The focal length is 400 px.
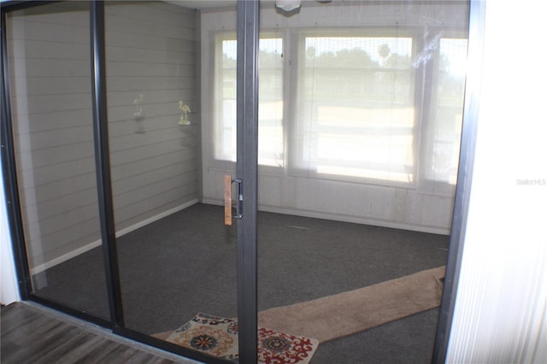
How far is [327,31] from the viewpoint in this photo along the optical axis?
3.58 m

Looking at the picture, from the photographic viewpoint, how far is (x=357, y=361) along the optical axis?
2.20 m

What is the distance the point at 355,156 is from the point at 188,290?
1.92m

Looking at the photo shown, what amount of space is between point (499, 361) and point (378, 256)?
140 centimetres

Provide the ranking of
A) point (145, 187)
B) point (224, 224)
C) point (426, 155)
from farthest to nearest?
point (426, 155), point (145, 187), point (224, 224)

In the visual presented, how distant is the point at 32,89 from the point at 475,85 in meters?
2.70

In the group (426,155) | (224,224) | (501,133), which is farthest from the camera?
(426,155)

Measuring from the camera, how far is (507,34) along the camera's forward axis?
1335 mm

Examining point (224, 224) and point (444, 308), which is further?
point (224, 224)

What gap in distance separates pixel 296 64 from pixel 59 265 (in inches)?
94.8

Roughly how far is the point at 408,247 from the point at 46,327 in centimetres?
247

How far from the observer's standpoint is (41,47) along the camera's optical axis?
270 cm

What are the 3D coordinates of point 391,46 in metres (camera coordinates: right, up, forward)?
(1.05, 1.20, 3.57)

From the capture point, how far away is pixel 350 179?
3.32 meters

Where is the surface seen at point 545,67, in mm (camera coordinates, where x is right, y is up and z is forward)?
(887, 375, 1312)

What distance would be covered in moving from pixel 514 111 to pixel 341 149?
91.2 inches

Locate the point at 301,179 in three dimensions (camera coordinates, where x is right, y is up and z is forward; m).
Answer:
(0.21, 0.02, 3.08)

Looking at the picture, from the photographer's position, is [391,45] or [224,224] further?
[391,45]

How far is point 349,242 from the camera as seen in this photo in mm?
2918

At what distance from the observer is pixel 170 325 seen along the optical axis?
2.38m

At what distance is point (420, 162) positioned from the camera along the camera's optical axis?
339 cm

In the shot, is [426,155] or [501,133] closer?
[501,133]

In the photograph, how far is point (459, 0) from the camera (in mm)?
3338
